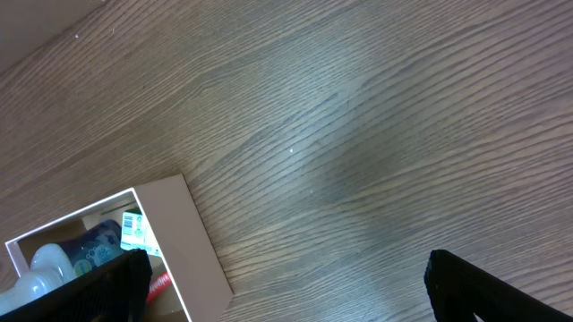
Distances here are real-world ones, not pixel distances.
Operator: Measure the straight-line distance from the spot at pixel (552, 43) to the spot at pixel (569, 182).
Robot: 0.154 m
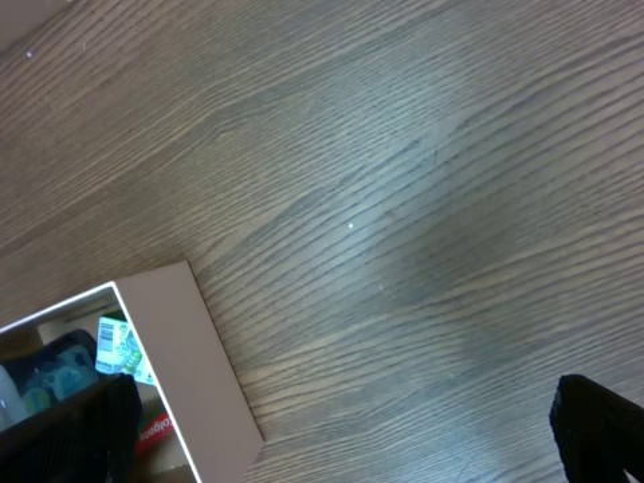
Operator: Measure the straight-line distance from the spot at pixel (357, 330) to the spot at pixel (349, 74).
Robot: 0.217 m
